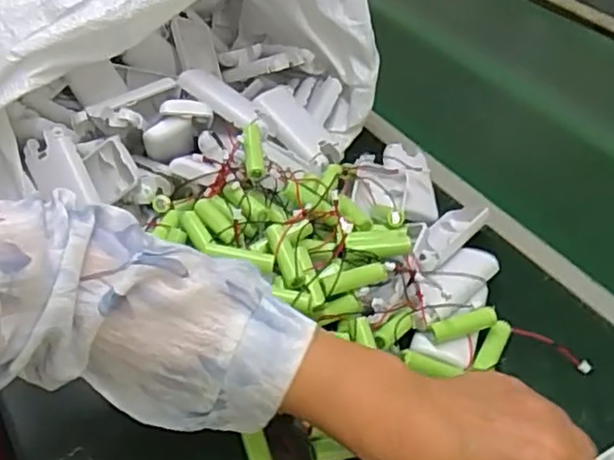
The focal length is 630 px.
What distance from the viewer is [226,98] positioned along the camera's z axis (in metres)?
0.559

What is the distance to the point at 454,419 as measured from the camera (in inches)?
12.89

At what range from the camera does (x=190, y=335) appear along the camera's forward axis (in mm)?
328

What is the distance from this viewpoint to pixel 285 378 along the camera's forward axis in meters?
0.327

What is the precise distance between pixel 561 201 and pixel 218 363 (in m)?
0.415

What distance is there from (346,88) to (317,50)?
0.155ft

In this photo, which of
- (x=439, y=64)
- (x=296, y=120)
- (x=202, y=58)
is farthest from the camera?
(x=439, y=64)

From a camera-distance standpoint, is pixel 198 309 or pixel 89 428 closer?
pixel 198 309

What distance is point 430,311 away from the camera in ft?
1.496

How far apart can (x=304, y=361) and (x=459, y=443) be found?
88mm

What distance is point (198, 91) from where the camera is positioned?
21.62 inches

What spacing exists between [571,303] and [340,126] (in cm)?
26.1

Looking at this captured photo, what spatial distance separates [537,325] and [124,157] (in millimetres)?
341

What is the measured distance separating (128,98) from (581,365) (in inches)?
16.23

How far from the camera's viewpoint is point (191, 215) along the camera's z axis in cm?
48.5

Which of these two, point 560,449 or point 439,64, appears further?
point 439,64

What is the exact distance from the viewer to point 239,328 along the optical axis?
0.330 metres

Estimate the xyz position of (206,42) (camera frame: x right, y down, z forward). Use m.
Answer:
(-0.103, -0.193, 0.648)

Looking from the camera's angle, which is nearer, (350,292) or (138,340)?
(138,340)

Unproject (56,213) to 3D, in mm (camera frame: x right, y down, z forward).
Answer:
(-132, -9, 330)

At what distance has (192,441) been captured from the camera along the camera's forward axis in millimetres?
412

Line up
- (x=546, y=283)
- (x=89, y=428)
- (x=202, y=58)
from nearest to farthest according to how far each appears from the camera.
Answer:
1. (x=89, y=428)
2. (x=546, y=283)
3. (x=202, y=58)

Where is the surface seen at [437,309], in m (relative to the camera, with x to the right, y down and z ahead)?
(0.094, 0.057, 0.460)
